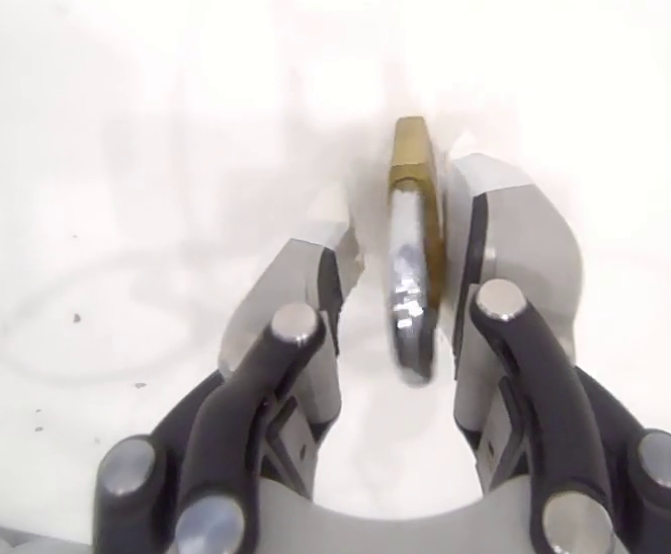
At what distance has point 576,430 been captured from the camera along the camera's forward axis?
6.4cm

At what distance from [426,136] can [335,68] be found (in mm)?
29

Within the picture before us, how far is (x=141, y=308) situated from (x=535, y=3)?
0.149 m

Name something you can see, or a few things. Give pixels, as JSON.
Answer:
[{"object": "brass lock", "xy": [412, 159]}]

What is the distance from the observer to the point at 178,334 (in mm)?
175

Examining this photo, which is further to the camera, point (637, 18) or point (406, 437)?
point (406, 437)

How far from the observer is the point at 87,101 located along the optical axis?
0.428ft

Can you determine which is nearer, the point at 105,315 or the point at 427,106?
the point at 427,106

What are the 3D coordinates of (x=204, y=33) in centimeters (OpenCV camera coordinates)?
(-3.3, -6.0, 11.7)

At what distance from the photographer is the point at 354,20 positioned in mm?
111

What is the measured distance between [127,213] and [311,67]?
70mm

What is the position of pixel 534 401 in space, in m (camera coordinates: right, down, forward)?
(0.028, 0.018, 0.068)

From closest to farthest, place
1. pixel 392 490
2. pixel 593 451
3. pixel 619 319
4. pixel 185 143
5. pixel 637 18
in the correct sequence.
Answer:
pixel 593 451 → pixel 637 18 → pixel 185 143 → pixel 619 319 → pixel 392 490

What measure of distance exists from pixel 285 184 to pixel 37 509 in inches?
7.88

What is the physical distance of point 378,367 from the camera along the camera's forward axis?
0.177 metres

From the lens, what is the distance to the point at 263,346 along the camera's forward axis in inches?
3.31

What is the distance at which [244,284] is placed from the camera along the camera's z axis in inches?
6.31

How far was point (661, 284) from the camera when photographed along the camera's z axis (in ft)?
0.481
